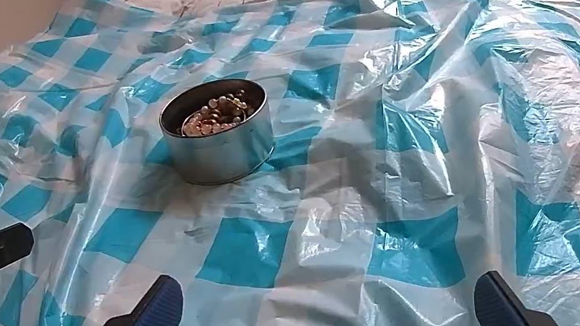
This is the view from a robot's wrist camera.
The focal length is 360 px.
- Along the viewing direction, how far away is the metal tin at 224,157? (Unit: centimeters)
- 27.9 centimetres
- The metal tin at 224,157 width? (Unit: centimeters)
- 8.7 centimetres
